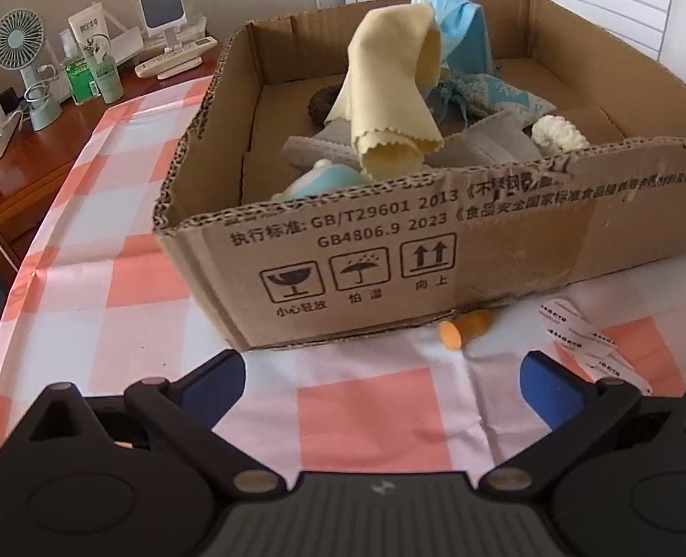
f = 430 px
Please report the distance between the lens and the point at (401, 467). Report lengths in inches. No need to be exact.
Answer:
6
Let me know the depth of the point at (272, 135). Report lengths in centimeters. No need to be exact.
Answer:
27
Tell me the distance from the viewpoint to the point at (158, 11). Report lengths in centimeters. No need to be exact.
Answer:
53
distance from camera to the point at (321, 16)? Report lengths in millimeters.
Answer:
292
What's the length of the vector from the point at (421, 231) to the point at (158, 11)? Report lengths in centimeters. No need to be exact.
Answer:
64
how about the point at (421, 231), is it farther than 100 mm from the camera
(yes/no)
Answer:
Yes
